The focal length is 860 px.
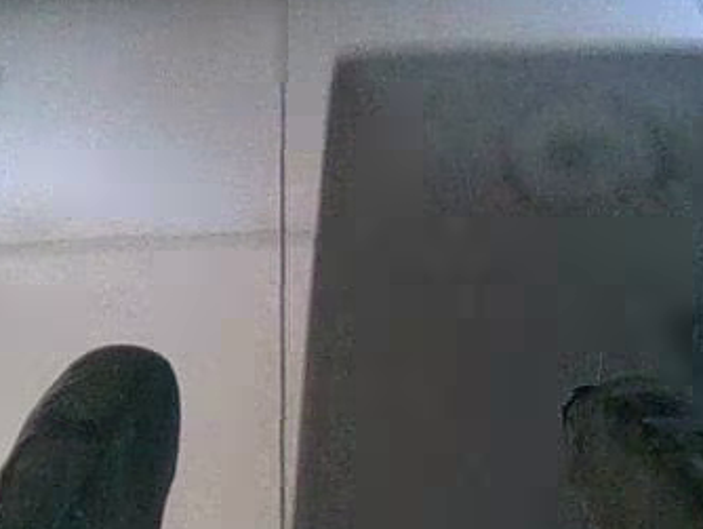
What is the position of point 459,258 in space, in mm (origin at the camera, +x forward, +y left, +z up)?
(442, -54, 3)

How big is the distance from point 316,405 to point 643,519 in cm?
33.5

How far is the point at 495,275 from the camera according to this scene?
43.2 cm

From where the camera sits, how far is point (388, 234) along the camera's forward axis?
0.463 metres

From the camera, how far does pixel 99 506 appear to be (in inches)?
2.75

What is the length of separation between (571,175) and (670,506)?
0.408 meters

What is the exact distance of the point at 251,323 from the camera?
876mm

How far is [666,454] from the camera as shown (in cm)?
8.0

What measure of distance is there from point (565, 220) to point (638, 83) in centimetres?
12.3

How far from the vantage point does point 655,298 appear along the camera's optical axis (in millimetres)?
416

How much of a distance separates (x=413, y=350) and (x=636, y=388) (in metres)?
0.322

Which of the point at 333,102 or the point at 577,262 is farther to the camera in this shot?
the point at 333,102

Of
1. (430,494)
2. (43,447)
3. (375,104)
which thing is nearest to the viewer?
(43,447)

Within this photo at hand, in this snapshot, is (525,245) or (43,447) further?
(525,245)

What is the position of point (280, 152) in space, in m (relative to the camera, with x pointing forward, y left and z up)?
(1.015, 0.085, 0.130)

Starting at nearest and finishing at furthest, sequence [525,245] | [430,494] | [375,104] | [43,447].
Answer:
1. [43,447]
2. [430,494]
3. [525,245]
4. [375,104]

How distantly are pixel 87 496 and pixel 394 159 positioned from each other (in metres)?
0.439

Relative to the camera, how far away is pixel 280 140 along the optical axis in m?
1.029

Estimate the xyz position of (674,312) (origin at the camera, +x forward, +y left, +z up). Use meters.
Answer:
(0.410, -0.150, -0.023)

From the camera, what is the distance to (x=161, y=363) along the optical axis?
10.0cm

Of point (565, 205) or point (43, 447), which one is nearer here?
point (43, 447)

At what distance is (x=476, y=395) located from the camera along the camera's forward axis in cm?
39.2

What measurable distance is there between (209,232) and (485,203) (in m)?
0.535
